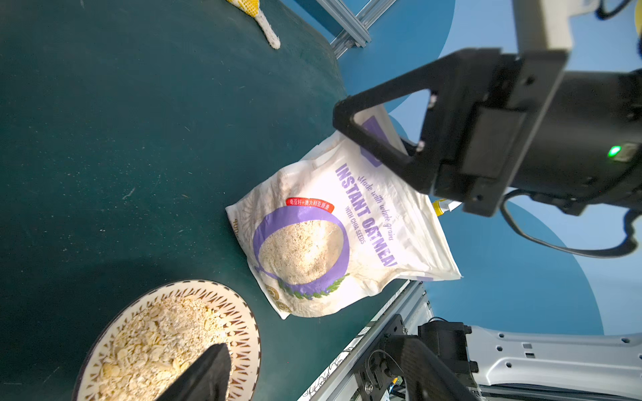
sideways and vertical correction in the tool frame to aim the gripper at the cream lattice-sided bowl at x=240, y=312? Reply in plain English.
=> To center the cream lattice-sided bowl at x=240, y=312 on the tool axis, the gripper moves 6.6 centimetres left and 6.9 centimetres down.
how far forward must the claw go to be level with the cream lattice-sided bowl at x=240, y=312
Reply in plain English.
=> The gripper's remaining advance to be level with the cream lattice-sided bowl at x=240, y=312 is 7.5 centimetres.
